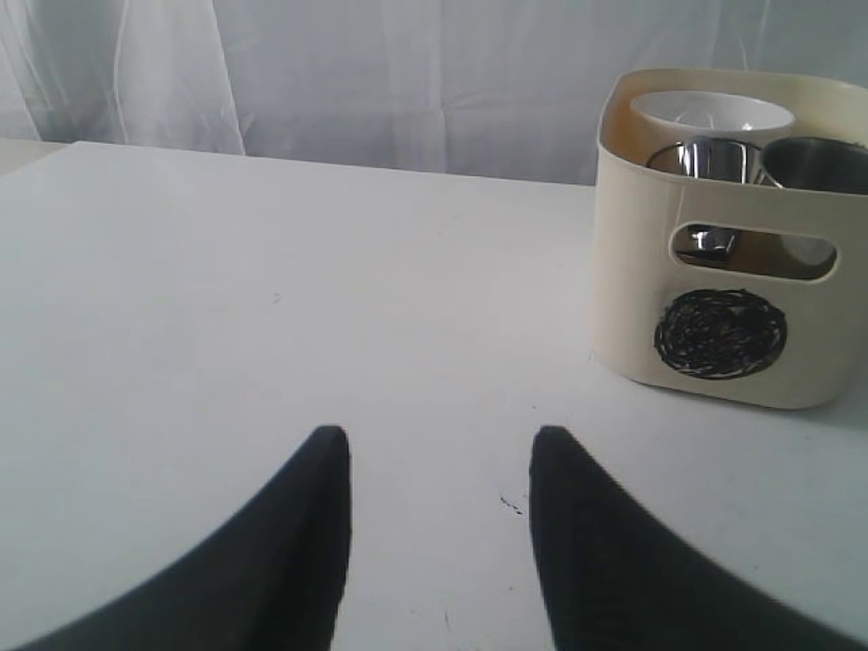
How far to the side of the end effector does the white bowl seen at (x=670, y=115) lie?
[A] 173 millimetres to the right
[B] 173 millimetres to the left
A
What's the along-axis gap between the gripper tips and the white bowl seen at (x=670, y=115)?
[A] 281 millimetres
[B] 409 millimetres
B
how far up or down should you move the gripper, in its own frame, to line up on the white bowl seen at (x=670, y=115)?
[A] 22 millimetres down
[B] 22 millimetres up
B
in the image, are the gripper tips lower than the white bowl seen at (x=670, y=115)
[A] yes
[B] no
A
